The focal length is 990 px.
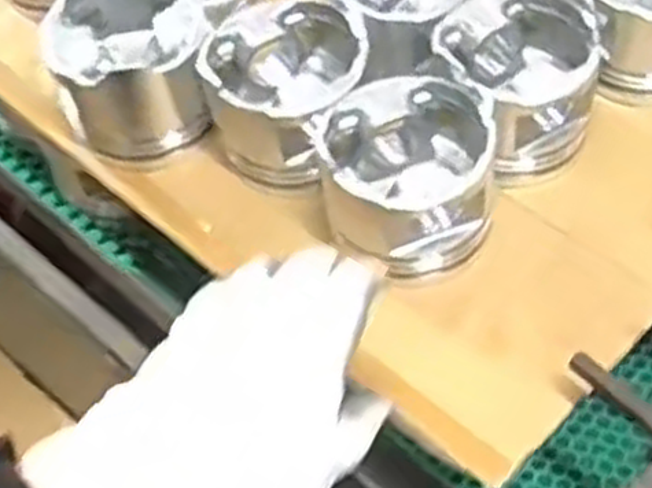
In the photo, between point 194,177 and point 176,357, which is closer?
point 176,357

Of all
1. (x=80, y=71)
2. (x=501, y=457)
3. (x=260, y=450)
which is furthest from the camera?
(x=80, y=71)

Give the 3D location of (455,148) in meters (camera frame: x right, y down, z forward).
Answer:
(0.082, -0.060, 0.633)

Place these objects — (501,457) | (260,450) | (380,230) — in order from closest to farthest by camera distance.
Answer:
(260,450) → (501,457) → (380,230)

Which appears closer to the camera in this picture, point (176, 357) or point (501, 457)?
point (176, 357)

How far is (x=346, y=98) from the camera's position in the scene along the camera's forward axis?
0.61 m

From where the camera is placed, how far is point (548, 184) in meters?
0.65

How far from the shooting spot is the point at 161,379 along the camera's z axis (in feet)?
1.35

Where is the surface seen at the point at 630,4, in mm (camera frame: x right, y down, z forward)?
(199, -156, 652)

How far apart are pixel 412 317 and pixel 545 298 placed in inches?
3.27

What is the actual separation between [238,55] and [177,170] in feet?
0.32

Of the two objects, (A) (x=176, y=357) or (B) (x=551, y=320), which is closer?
(A) (x=176, y=357)

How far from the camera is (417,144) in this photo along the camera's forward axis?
2.085ft

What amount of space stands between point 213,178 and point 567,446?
0.30m

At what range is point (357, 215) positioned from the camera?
0.58 metres

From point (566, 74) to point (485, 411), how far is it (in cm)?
21.6

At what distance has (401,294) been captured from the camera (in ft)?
2.01

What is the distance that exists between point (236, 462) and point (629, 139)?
15.23 inches

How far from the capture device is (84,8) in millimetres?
703

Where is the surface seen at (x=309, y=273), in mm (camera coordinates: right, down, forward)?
(-7, 13, 448)

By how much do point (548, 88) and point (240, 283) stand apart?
267mm

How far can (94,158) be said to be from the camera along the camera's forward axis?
0.73 m

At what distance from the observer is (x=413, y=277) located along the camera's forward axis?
2.038ft
